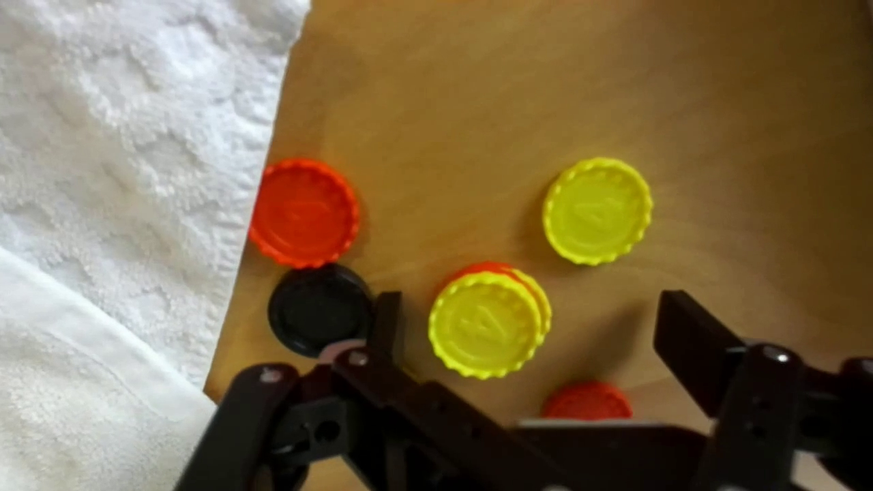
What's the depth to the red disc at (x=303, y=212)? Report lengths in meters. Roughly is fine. That's 0.14 m.
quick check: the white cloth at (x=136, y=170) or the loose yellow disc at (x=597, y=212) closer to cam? Pretty sure it's the white cloth.
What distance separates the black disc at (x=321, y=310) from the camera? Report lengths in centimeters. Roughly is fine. About 15 cm from the camera.
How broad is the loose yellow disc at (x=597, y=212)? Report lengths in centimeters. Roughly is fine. Maybe 3 cm.
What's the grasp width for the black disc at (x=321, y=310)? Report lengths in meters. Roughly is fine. Something like 0.03 m.
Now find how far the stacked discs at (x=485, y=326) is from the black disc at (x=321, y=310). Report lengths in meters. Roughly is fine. Just about 0.05 m.
